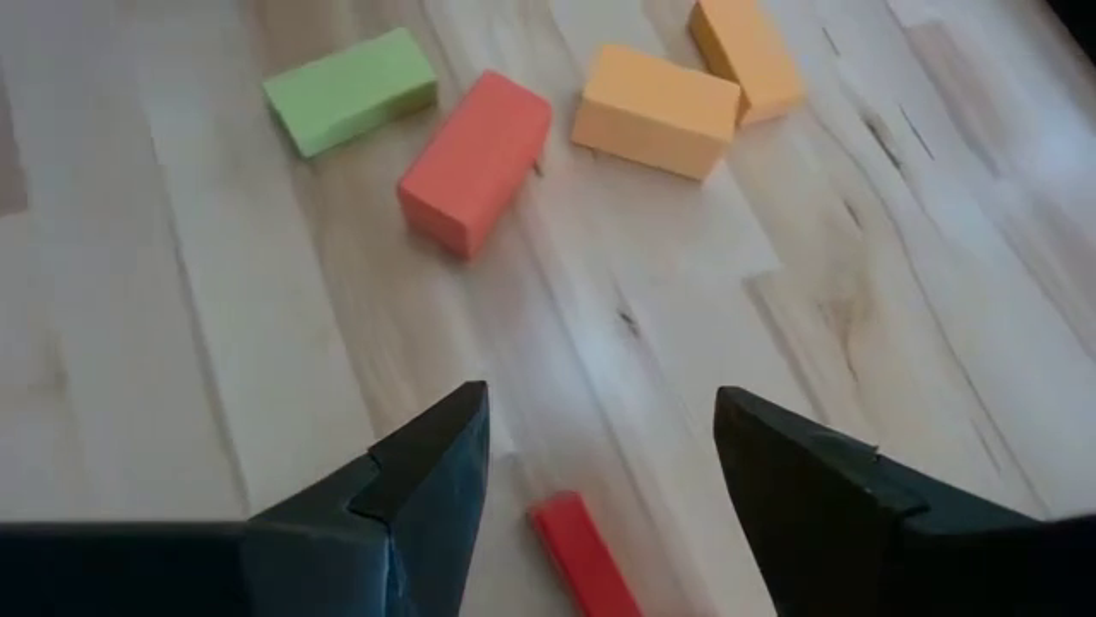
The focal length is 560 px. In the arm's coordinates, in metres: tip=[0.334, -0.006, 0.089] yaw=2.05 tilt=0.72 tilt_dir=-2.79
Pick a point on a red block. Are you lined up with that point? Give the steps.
Red block: at (463, 180)
Spot straight below the gripper: (559, 455)
Gap right in the image ≈ -0.037 m
Gap up in the image ≈ 0.089 m
Image right, in the arm's axes = (cos(yaw), sin(yaw)) = (cos(2.05), sin(2.05)) = (-0.461, 0.887)
Image up, in the arm's axes = (-sin(yaw), cos(yaw)) = (-0.887, -0.461)
Move = gap right * image right + gap up * image up = -0.037 * (-0.461, 0.887) + 0.089 * (-0.887, -0.461) = (-0.062, -0.074) m
Goal = tip + move = (0.334, -0.006) + (-0.062, -0.074) = (0.272, -0.080) m
Length of the move = sqrt((-0.062)^2 + (-0.074)^2) = 0.097 m
Lined up (within 0.02 m)? 0.097 >= 0.02, so no
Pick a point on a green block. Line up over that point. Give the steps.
Green block: at (363, 86)
Spot straight below the gripper: (559, 455)
Gap right in the image ≈ -0.079 m
Gap up in the image ≈ 0.137 m
Image right, in the arm's axes = (cos(yaw), sin(yaw)) = (cos(2.05), sin(2.05)) = (-0.461, 0.887)
Image up, in the arm's axes = (-sin(yaw), cos(yaw)) = (-0.887, -0.461)
Move = gap right * image right + gap up * image up = -0.079 * (-0.461, 0.887) + 0.137 * (-0.887, -0.461) = (-0.085, -0.133) m
Goal = tip + move = (0.334, -0.006) + (-0.085, -0.133) = (0.249, -0.139) m
Length of the move = sqrt((-0.085)^2 + (-0.133)^2) = 0.158 m
Lined up before moving (within 0.02 m)? 0.158 >= 0.02, so no
